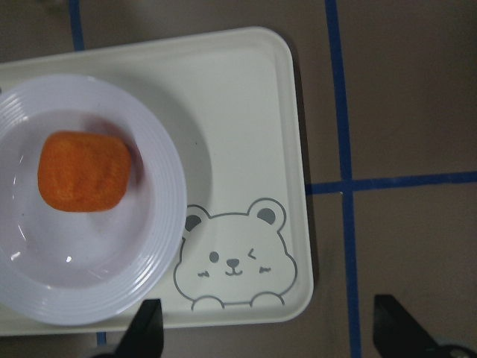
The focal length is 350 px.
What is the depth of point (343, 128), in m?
0.31
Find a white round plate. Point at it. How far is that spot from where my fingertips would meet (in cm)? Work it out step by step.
Where the fingertips would meet: pixel (265, 303), depth ~ 16.0 cm
White round plate: pixel (75, 268), depth ~ 33.7 cm
Forward = object depth - fingertip depth = 33.7 - 16.0 = 17.7 cm
Right of the fingertips ~ -17.2 cm
Down from the fingertips ~ 2.9 cm
Distance = sqrt(forward**2 + right**2 + down**2) = sqrt(17.7**2 + (-17.2)**2 + 2.9**2) = 24.9 cm
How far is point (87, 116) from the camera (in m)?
0.31
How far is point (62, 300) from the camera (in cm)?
33.8
